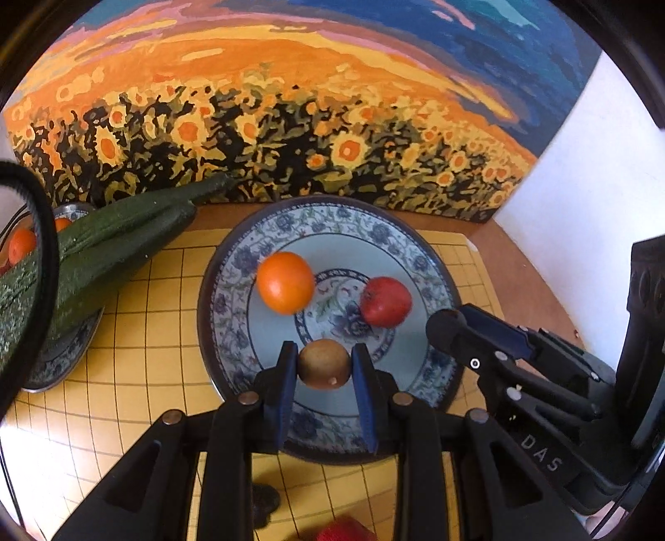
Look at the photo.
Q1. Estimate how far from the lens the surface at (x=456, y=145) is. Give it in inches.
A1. 6.6 in

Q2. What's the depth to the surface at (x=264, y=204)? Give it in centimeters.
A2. 19.4 cm

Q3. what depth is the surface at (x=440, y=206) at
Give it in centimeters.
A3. 23.5 cm

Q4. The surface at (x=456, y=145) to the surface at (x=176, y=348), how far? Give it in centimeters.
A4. 25.3 cm

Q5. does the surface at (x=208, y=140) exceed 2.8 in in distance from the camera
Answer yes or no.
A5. yes

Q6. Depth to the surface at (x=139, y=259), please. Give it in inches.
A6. 4.2 in

